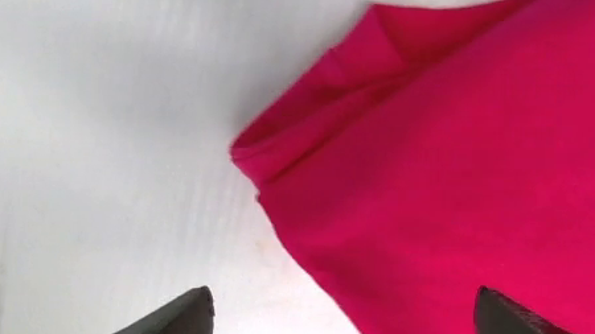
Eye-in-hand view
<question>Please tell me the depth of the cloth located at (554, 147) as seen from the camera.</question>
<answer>20.5cm or so.</answer>
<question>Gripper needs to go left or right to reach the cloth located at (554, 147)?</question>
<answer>Right, that's it.</answer>
